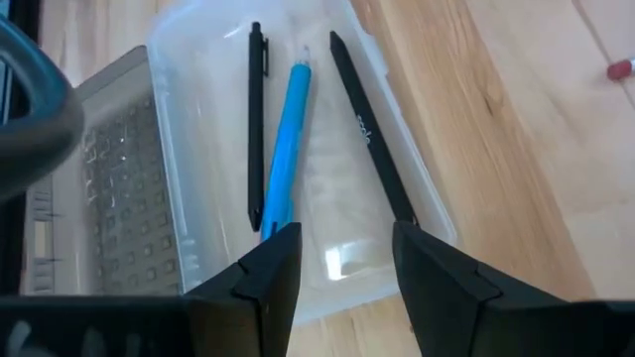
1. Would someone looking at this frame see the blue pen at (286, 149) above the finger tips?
Yes.
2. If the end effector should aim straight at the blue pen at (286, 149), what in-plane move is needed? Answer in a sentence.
It needs 30 mm to the left and 9 mm up.
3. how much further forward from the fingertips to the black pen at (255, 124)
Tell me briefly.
About 107 mm along the axis.
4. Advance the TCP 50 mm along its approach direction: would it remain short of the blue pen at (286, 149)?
Yes
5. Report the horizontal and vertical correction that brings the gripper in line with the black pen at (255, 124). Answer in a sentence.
The move is 51 mm to the left and 20 mm up.
